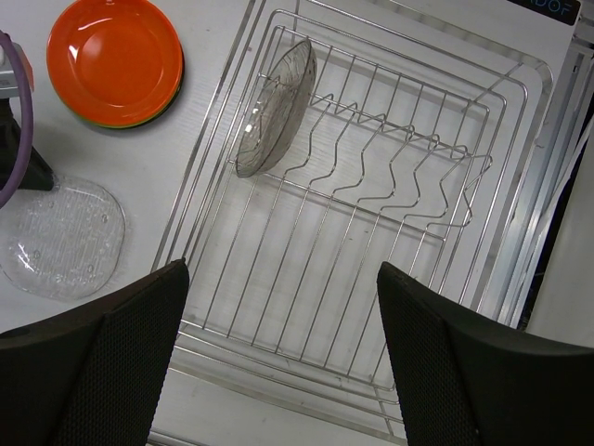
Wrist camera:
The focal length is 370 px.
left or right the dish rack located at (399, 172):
Right
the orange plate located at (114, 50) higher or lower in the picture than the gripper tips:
Higher
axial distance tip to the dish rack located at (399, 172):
26.4 cm
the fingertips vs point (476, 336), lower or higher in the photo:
Higher
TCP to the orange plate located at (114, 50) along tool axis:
34.9 cm
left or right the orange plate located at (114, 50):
Left
